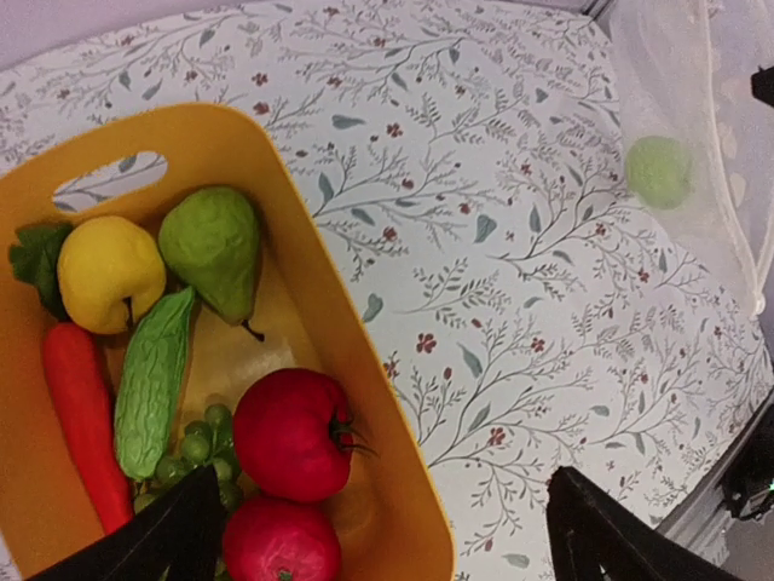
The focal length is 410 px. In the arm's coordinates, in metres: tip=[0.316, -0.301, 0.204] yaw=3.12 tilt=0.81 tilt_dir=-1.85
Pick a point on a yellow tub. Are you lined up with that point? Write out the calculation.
Yellow tub: at (388, 519)
Where the gripper would land if it went straight down: (326, 455)
Offset right in the image ≈ 0.045 m
Offset up in the image ≈ -0.048 m
Image right, in the arm's axes = (cos(yaw), sin(yaw)) = (cos(3.12), sin(3.12)) = (-1.000, 0.022)
Image up, in the arm's axes = (-sin(yaw), cos(yaw)) = (-0.022, -1.000)
Move = offset right × image right + offset up × image up = 0.045 × (-1.000, 0.022) + (-0.048) × (-0.022, -1.000) = (-0.044, 0.049) m
New position = tip + move = (0.316, -0.301) + (-0.044, 0.049) = (0.272, -0.252) m
Length of the move = √((-0.044)² + 0.049²) = 0.066 m
Lined up (within 0.02 m)? 0.066 ≥ 0.02, so no
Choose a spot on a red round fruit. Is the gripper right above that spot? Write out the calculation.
Red round fruit: at (292, 418)
Where the gripper would land if it went straight down: (326, 455)
Offset right in the image ≈ -0.019 m
Offset up in the image ≈ 0.020 m
Image right, in the arm's axes = (cos(yaw), sin(yaw)) = (cos(3.12), sin(3.12)) = (-1.000, 0.022)
Image up, in the arm's axes = (-sin(yaw), cos(yaw)) = (-0.022, -1.000)
Move = offset right × image right + offset up × image up = -0.019 × (-1.000, 0.022) + 0.020 × (-0.022, -1.000) = (0.019, -0.020) m
New position = tip + move = (0.316, -0.301) + (0.019, -0.020) = (0.335, -0.321) m
Length of the move = √(0.019² + (-0.020)²) = 0.028 m
Lined up (within 0.02 m)? 0.028 ≥ 0.02, so no
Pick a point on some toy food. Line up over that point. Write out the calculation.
Toy food: at (111, 272)
Where the gripper would land if it went straight down: (326, 455)
Offset right in the image ≈ -0.134 m
Offset up in the image ≈ 0.093 m
Image right, in the arm's axes = (cos(yaw), sin(yaw)) = (cos(3.12), sin(3.12)) = (-1.000, 0.022)
Image up, in the arm's axes = (-sin(yaw), cos(yaw)) = (-0.022, -1.000)
Move = offset right × image right + offset up × image up = -0.134 × (-1.000, 0.022) + 0.093 × (-0.022, -1.000) = (0.132, -0.096) m
New position = tip + move = (0.316, -0.301) + (0.132, -0.096) = (0.448, -0.397) m
Length of the move = √(0.132² + (-0.096)²) = 0.163 m
Already lined up (within 0.02 m)? 0.163 ≥ 0.02, so no
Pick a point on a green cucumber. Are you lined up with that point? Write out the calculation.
Green cucumber: at (157, 354)
Where the gripper would land if it went straight down: (326, 455)
Offset right in the image ≈ -0.105 m
Offset up in the image ≈ 0.052 m
Image right, in the arm's axes = (cos(yaw), sin(yaw)) = (cos(3.12), sin(3.12)) = (-1.000, 0.022)
Image up, in the arm's axes = (-sin(yaw), cos(yaw)) = (-0.022, -1.000)
Move = offset right × image right + offset up × image up = -0.105 × (-1.000, 0.022) + 0.052 × (-0.022, -1.000) = (0.104, -0.054) m
New position = tip + move = (0.316, -0.301) + (0.104, -0.054) = (0.420, -0.355) m
Length of the move = √(0.104² + (-0.054)²) = 0.117 m
Lined up (within 0.02 m)? 0.117 ≥ 0.02, so no
